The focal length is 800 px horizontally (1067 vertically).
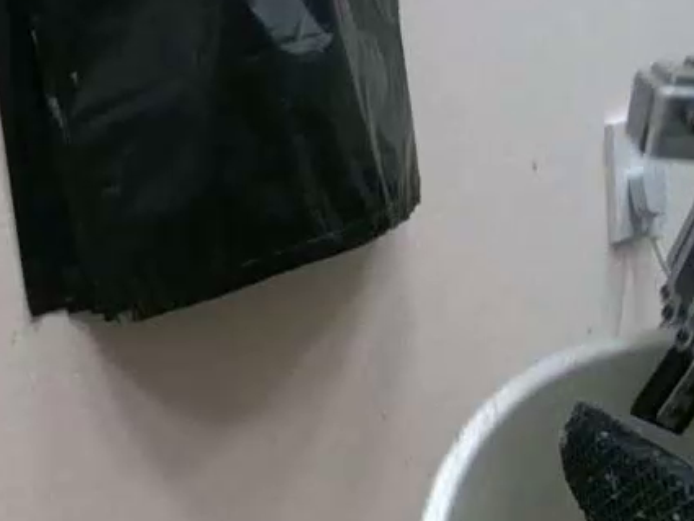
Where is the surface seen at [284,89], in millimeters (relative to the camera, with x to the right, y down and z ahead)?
(-35, -69, 447)

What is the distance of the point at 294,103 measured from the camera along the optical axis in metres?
0.453

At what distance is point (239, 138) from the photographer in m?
0.444

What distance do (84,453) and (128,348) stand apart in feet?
0.190

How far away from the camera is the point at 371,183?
0.501 metres

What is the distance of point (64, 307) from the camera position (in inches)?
18.43

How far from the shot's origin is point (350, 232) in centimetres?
49.0

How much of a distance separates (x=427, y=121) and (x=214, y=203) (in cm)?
25.8

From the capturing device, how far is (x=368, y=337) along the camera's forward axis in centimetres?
63.6

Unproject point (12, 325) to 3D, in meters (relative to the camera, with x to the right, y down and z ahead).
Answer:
(-0.197, 0.028, 0.448)

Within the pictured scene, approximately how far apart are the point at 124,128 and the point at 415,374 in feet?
1.041

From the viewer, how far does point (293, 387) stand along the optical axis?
0.591 metres

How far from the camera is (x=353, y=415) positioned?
63.0 cm

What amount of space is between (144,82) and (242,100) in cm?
5.4

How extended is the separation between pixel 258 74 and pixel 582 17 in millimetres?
424

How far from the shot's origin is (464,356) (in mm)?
705

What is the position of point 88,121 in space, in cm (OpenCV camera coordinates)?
(-14.5, -6.0, 44.2)

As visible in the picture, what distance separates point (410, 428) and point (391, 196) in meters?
0.199
